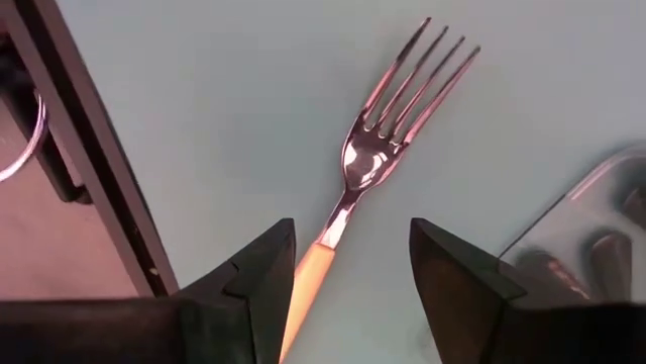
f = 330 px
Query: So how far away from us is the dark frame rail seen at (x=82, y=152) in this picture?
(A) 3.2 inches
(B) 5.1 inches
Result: (B) 5.1 inches
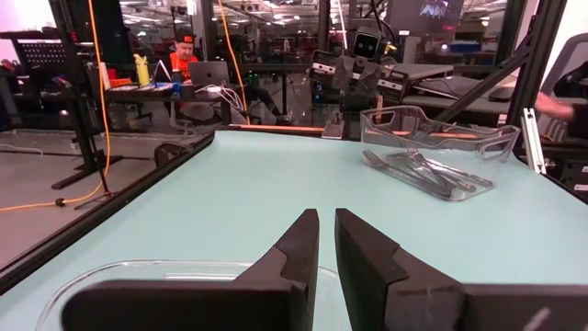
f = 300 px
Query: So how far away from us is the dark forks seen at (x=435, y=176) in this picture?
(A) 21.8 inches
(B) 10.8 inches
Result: (A) 21.8 inches
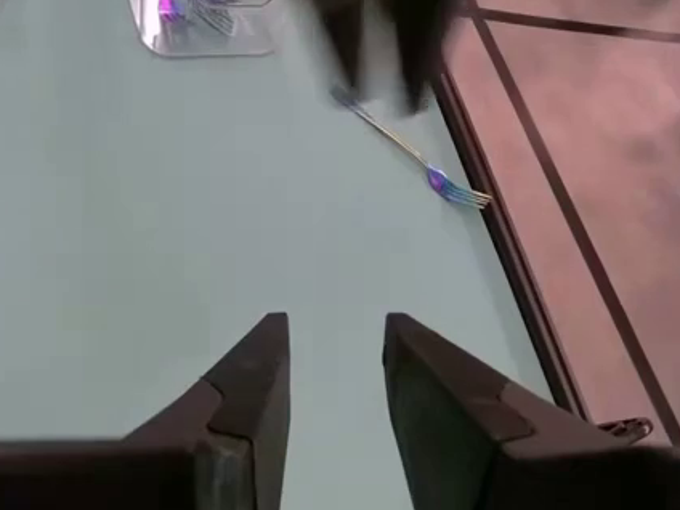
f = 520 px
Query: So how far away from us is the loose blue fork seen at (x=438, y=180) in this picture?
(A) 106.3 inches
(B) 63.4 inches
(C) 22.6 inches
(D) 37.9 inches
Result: (C) 22.6 inches
